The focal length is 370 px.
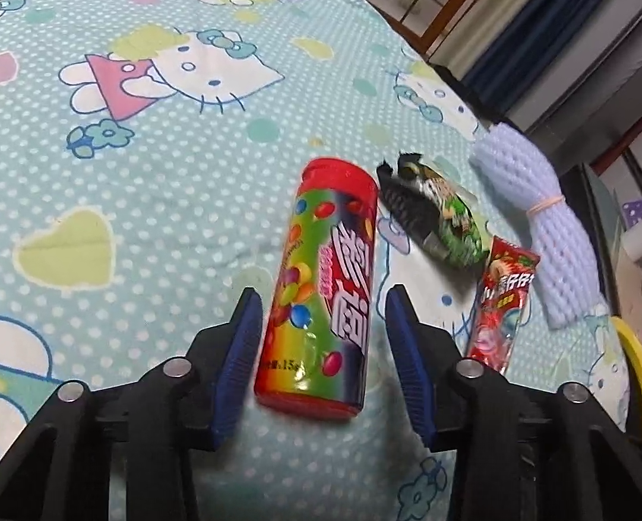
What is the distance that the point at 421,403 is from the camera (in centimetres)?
8.0

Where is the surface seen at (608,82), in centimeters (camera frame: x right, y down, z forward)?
(133.3, -75.7, 113.7)

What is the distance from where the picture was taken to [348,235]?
0.123 meters

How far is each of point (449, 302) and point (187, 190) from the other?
12.8 centimetres

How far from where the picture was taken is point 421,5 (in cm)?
178.5

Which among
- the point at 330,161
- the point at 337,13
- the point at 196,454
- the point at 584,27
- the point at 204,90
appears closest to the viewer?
the point at 196,454

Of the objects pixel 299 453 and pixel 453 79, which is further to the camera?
pixel 453 79

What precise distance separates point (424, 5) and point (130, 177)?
2.355 meters

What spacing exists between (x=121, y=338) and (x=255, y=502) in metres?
0.063

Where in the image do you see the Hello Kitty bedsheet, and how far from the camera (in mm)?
[53,133], 112 mm

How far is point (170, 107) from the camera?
0.147 meters

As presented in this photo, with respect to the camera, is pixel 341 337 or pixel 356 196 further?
pixel 356 196

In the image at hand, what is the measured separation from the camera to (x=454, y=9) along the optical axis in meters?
1.664

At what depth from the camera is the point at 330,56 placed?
0.781 feet

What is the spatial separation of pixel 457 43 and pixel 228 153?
78.97 inches

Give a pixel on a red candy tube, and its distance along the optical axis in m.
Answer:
(320, 287), 0.110 m

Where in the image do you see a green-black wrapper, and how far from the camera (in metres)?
(439, 210), 0.162 metres

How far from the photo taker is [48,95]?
4.59 inches

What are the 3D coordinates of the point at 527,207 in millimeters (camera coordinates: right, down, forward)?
(141, -32, 219)

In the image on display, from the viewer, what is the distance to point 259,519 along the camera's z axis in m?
0.089
